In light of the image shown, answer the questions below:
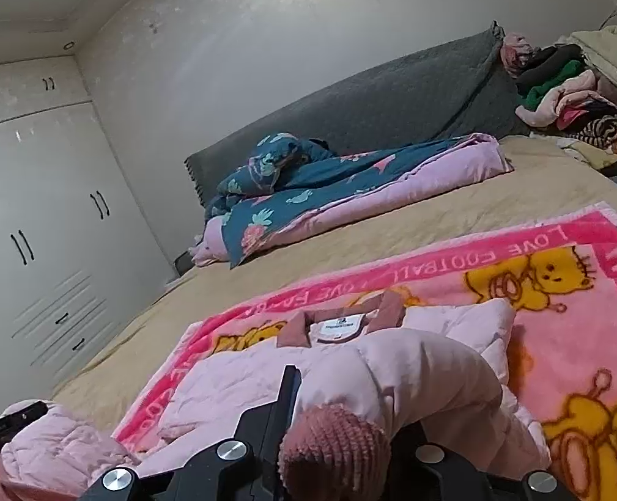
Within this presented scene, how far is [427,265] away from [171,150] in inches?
99.63

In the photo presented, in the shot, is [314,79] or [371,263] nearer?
[371,263]

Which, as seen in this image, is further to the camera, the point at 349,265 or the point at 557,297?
the point at 349,265

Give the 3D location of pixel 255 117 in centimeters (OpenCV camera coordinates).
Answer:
(-36.7, -92.4, 246.6)

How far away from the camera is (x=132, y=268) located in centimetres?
281.6

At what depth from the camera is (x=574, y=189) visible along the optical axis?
801 millimetres

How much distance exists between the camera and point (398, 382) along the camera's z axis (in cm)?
8.8

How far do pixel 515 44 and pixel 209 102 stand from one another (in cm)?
203.5

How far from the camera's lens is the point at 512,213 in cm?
86.1

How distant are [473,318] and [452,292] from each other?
7.59 inches

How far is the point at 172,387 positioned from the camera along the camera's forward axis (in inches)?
29.55

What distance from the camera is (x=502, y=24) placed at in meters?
1.741

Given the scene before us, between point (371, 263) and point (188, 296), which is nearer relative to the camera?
point (371, 263)

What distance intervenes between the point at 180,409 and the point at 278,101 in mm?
2237

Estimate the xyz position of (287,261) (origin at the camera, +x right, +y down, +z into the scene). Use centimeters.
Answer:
(-7.4, 4.0, 134.5)

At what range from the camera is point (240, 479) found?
0.069 m

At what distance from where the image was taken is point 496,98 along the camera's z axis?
175.6cm
